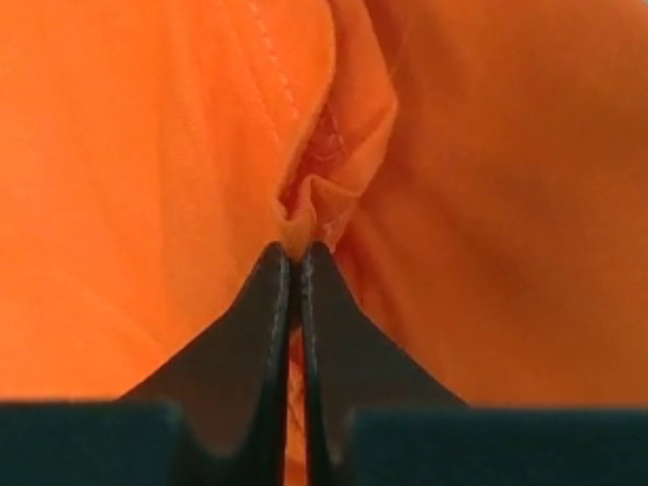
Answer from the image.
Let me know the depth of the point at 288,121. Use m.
0.164 m.
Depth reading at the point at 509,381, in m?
0.175 m.
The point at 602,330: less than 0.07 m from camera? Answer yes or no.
No.
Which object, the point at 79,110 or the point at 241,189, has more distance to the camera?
The point at 79,110.
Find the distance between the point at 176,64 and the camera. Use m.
0.184 m.
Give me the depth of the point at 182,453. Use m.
0.041 m.
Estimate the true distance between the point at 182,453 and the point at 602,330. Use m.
0.142 m.
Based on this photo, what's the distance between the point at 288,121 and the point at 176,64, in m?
0.036 m.
